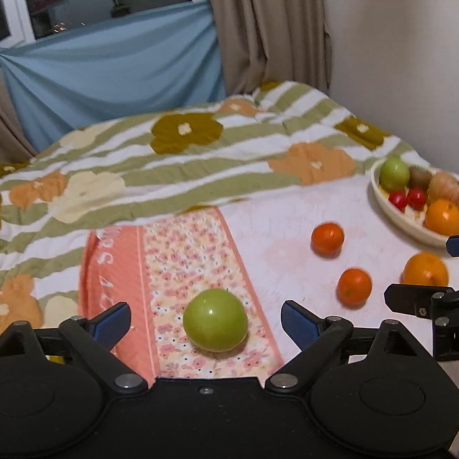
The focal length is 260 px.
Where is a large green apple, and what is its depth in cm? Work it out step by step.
Location: (215, 322)
Endpoints: (193, 298), (238, 344)
Size in pixels = sqrt((238 - 193)^2 + (344 - 298)^2) = 64 px
Real size ≈ 5.5 cm
Distance from the camera = focal length * real size / size in pixels = 260 * 5.5 / 64 = 22.3 cm
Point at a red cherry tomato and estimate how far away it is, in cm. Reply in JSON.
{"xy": [416, 196], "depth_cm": 29.5}
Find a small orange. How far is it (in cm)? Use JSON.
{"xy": [355, 282], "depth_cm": 22.2}
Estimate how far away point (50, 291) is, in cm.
54.8
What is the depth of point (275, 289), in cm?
26.6
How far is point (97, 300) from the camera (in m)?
0.254
